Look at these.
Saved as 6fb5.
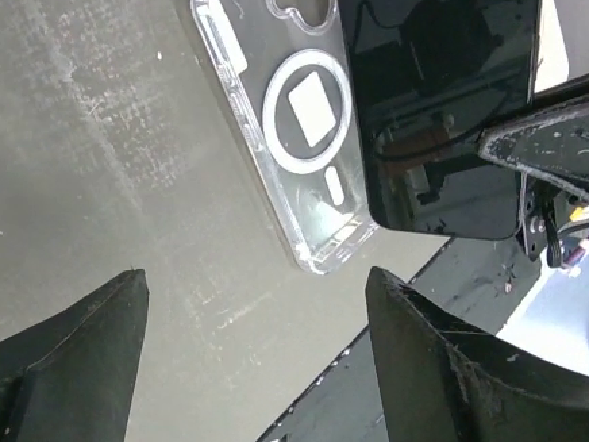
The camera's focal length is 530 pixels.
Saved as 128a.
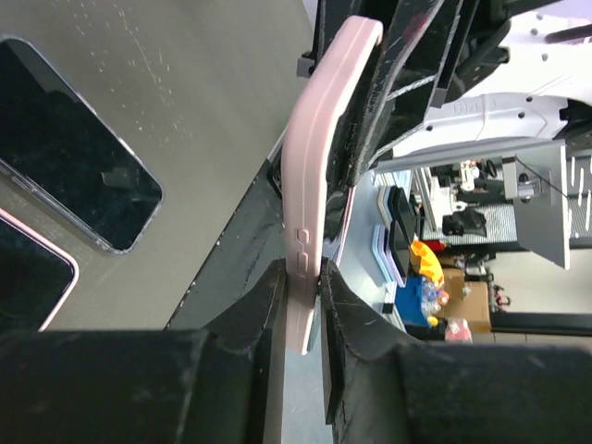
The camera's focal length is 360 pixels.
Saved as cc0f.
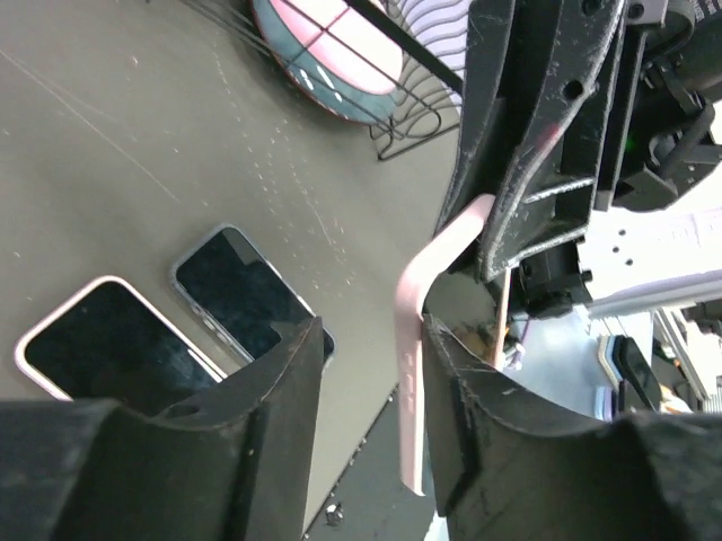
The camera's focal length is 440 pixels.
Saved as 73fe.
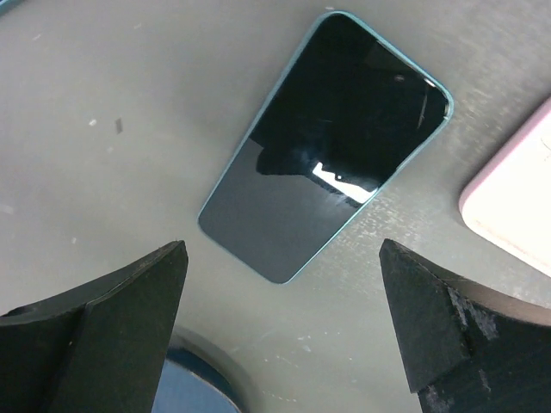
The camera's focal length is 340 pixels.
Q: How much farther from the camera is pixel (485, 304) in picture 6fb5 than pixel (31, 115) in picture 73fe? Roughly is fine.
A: 19 cm
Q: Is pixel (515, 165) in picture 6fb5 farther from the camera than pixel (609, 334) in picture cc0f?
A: No
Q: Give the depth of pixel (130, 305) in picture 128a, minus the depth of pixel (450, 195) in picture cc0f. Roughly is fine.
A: 12 cm
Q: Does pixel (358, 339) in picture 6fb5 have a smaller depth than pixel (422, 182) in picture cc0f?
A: Yes
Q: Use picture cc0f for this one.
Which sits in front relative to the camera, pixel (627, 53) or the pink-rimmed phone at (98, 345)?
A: Pixel (627, 53)
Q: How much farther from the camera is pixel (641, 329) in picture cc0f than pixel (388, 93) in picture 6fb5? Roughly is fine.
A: 86 cm
